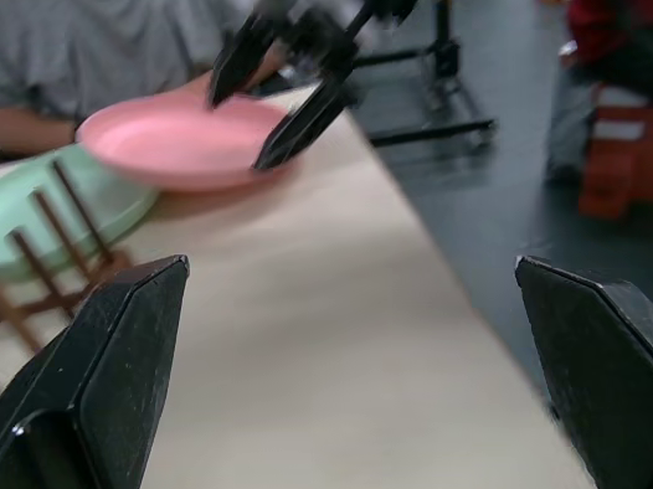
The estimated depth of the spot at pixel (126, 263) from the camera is 34.5 centimetres.
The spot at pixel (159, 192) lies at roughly 44.0 centimetres from the camera.
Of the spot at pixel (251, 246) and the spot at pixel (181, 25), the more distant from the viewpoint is the spot at pixel (181, 25).
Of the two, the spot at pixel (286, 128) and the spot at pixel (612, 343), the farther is the spot at pixel (286, 128).
